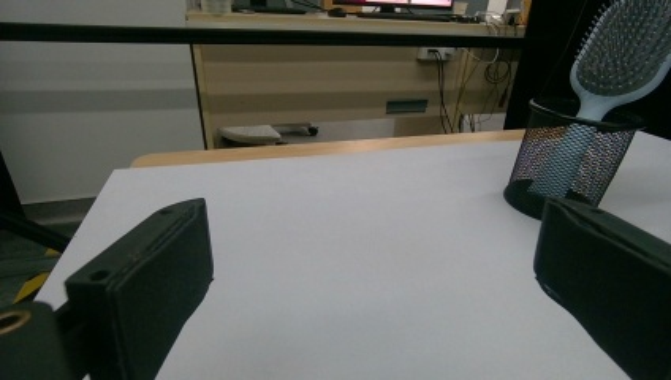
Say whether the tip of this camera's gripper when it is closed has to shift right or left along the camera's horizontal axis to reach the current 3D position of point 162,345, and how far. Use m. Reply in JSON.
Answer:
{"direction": "left", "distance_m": 0.044}

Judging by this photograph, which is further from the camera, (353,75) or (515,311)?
(353,75)

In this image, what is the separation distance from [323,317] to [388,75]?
1.446 meters

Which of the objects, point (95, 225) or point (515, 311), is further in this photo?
point (95, 225)

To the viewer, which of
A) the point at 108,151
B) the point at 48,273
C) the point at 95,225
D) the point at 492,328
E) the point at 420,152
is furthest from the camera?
the point at 108,151

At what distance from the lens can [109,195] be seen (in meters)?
0.325

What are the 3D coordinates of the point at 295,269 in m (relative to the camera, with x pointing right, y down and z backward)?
(-0.030, 0.057, -0.248)

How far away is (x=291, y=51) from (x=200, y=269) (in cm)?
138.5

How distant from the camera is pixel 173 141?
1342mm

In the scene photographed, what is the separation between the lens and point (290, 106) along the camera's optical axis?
146.3 centimetres

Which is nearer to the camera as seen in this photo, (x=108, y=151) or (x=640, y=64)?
(x=640, y=64)

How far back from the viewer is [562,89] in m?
1.304

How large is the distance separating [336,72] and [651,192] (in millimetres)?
1220

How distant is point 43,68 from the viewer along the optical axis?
1.104 meters

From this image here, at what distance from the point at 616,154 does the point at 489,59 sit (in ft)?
4.954

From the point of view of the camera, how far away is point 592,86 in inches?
12.44

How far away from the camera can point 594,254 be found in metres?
0.075

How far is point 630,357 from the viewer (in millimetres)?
67

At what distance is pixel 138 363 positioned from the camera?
6.1 centimetres

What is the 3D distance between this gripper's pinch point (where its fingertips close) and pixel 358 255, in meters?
0.158

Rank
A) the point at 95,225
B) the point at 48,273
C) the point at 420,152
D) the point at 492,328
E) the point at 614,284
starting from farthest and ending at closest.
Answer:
the point at 48,273 → the point at 420,152 → the point at 95,225 → the point at 492,328 → the point at 614,284

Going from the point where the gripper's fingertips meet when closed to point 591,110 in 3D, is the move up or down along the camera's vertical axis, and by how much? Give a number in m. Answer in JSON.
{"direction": "up", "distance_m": 0.083}

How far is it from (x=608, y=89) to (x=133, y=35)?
3.355 ft

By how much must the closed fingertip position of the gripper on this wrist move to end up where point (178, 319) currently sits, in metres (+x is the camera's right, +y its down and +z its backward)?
(-0.044, 0.020, 0.039)

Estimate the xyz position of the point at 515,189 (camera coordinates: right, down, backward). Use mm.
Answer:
(178, -1, -341)

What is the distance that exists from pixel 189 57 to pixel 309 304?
1.259 m

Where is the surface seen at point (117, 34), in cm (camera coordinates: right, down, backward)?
(-56.5, -40.4, -88.2)
